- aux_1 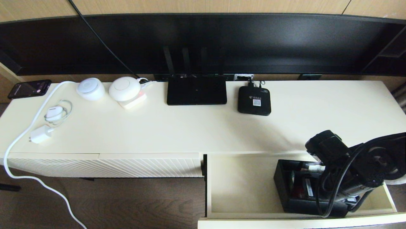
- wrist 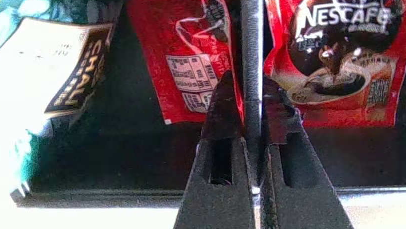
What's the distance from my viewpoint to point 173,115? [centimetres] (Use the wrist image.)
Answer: 18.2
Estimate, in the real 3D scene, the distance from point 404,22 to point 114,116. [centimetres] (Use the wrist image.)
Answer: 16.1
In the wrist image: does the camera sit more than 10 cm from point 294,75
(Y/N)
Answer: Y
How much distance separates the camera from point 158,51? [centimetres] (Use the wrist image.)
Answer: 16.5
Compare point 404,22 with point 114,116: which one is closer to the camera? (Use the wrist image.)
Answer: point 404,22
